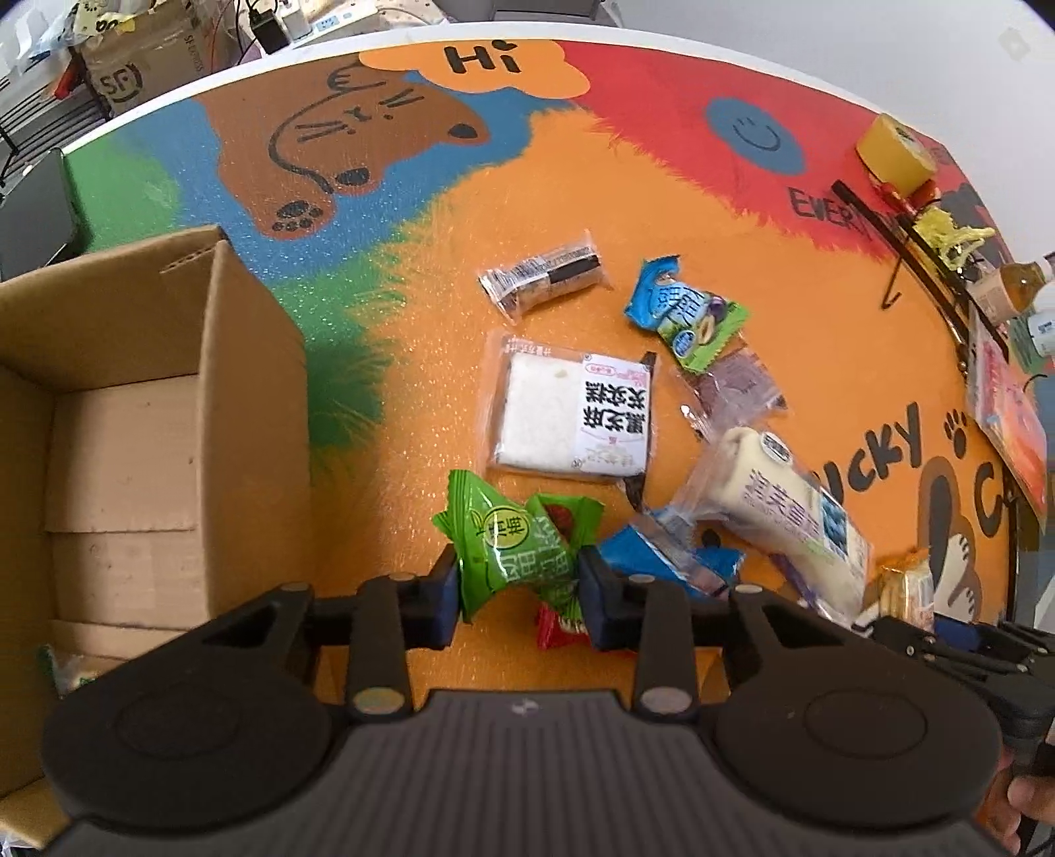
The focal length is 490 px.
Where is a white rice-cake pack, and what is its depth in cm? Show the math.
Location: (575, 412)
Edge pixels: (493, 402), (651, 424)
Span in the image = √((651 − 493)² + (424 − 402)²) = 160 px
Real span ≈ 6.7 cm
Distance = focal length × real span / span in the image = 490 × 6.7 / 160 = 20.5 cm
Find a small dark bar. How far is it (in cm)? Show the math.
Location: (543, 281)
Edge pixels: (534, 256), (553, 299)
Span in the image = √((553 − 534)² + (299 − 256)²) = 47 px
Real span ≈ 2.3 cm
Distance = focal length × real span / span in the image = 490 × 2.3 / 47 = 24.0 cm
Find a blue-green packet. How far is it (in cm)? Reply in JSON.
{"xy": [686, 316], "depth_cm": 22.4}
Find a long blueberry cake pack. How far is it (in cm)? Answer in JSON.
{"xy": [785, 502], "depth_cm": 19.3}
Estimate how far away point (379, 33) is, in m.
0.278
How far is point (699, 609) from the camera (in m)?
0.096
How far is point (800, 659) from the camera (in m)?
0.063
